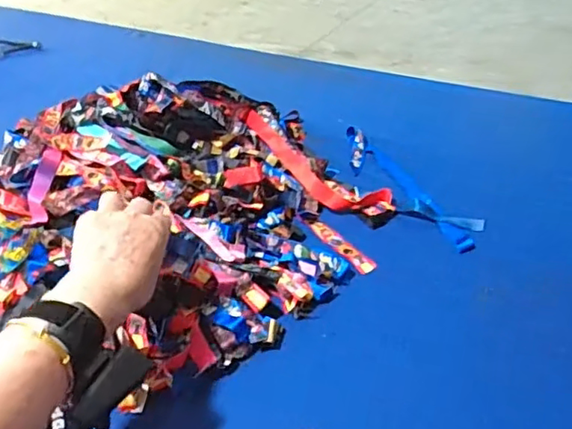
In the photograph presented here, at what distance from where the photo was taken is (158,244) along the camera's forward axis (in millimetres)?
510

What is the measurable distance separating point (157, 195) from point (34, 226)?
0.449 feet

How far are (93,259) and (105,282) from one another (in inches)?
1.15

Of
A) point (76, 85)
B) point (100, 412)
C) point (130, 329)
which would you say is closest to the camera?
point (100, 412)

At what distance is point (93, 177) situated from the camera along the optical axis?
644 mm

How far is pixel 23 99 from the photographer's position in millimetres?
1191

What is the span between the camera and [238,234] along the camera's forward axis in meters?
0.65

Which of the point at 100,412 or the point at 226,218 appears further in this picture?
the point at 226,218

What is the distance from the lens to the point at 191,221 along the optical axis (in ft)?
2.19

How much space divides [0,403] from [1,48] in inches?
46.23

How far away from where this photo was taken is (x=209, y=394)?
0.55 meters

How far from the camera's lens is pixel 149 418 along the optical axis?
1.759 feet

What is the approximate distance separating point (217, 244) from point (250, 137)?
23.6cm

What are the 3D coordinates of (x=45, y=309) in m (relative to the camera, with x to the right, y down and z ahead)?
(-0.179, 0.071, 0.428)

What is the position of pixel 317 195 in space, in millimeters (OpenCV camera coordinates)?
(41, -25, 756)

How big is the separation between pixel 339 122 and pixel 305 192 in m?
0.30

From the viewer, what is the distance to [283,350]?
59.5 centimetres

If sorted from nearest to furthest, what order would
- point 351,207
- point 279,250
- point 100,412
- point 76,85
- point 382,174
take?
point 100,412
point 279,250
point 351,207
point 382,174
point 76,85

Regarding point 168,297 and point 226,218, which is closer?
point 168,297

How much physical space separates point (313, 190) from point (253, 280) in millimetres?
192

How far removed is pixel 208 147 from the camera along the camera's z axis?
0.79 meters

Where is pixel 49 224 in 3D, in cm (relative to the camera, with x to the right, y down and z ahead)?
(-26.8, 1.1, 65.3)

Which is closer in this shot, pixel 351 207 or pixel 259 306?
pixel 259 306
